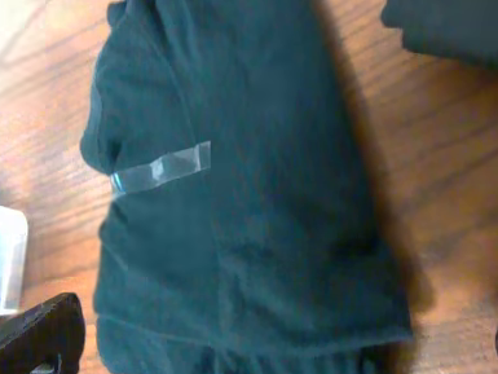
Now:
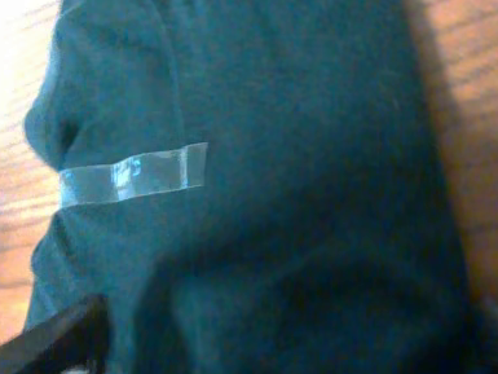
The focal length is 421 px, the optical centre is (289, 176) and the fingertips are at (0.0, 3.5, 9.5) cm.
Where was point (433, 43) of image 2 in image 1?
[349, 63]
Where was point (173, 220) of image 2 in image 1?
[195, 192]
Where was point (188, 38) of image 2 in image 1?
[189, 77]
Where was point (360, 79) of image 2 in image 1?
[301, 92]
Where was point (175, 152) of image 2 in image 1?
[190, 149]
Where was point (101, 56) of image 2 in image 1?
[131, 95]
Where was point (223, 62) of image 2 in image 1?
[214, 90]
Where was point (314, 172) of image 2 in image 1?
[276, 152]
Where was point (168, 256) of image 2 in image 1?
[195, 213]
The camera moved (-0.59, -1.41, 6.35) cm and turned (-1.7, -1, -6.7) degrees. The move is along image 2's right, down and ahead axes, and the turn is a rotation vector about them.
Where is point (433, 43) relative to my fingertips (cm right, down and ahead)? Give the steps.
In image 1: (349, 63)
Lens distortion: small
Corrected for the turn = (349, 63) rotated by (1.7, 1, 6.7) degrees = (371, 57)
Shift in x = 371 - 433 = -62 px
Pixels from centre = 371 - 289 = 82 px
Depth = (focal length × move right - pixels from centre × move ahead) / shift = (421 × (-0.59) - 82 × 6.35) / (-62) = (-248.39 - 520.7) / (-62) = -769.09 / (-62) = 12.4 cm
Right of the camera = (x - centre x) × depth / focal length = (433 - 289) × 12.4 / 421 = 4.2 cm
Down from the camera = (y - centre y) × depth / focal length = (43 - 176) × 12.4 / 421 = -3.9 cm
Offset = (right, down, depth) - fingertips = (4.2, -3.9, 12.4) - (0.0, 3.5, 9.5) = (4.2, -7.4, 2.9) cm
Between the fingers? no
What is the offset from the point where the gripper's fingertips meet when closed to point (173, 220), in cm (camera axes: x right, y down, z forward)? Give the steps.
In image 1: (195, 192)
Lens distortion: small
Corrected for the turn = (195, 192) rotated by (1.7, 1, 6.7) degrees = (202, 169)
Shift in y = 169 - 220 = -51 px
Pixels from centre = 169 - 176 = -7 px
Depth = (focal length × move down - pixels from centre × move ahead) / shift = (421 × (-1.41) - (-7) × 6.35) / (-51) = (-593.61 - (-44.45)) / (-51) = -549.16 / (-51) = 10.8 cm
Right of the camera = (x - centre x) × depth / focal length = (173 - 289) × 10.8 / 421 = -3.0 cm
Down from the camera = (y - centre y) × depth / focal length = (220 - 176) × 10.8 / 421 = 1.1 cm
Offset = (right, down, depth) - fingertips = (-3.0, 1.1, 10.8) - (0.0, 3.5, 9.5) = (-3.0, -2.4, 1.3) cm
Between the fingers? no
